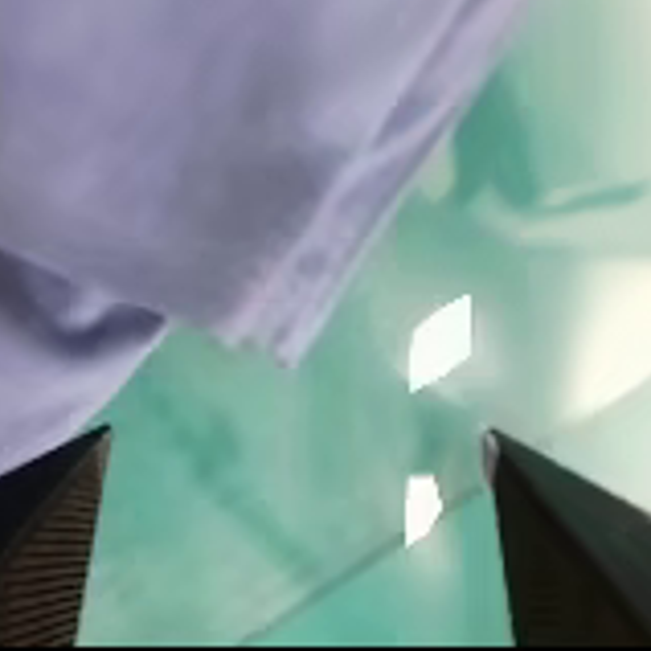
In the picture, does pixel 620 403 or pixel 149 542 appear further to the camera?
pixel 620 403

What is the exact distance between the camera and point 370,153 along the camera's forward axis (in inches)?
11.33

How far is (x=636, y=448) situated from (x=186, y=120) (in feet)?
0.978

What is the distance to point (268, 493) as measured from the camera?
0.326 metres

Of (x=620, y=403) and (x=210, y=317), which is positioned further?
(x=620, y=403)

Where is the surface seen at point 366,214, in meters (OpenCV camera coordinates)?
(0.012, -0.033, 0.298)

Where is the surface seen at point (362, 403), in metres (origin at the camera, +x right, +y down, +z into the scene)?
(0.013, 0.027, 0.338)

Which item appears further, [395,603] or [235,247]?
[395,603]

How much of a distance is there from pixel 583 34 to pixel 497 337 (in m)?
0.111

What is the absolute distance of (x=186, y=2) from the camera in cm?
23.5

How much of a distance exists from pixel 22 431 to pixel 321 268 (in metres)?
0.098

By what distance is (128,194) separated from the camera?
0.244 m

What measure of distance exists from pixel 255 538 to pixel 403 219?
0.117 metres

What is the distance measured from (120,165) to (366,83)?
0.077 m

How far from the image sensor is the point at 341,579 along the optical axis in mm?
364

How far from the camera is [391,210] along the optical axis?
0.310 metres

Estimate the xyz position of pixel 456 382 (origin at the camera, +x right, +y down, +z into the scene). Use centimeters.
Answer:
(4.8, 2.1, 36.4)

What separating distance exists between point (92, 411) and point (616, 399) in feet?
0.842

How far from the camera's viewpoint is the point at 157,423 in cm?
28.8

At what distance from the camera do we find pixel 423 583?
15.57 inches

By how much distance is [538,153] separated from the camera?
1.140 feet
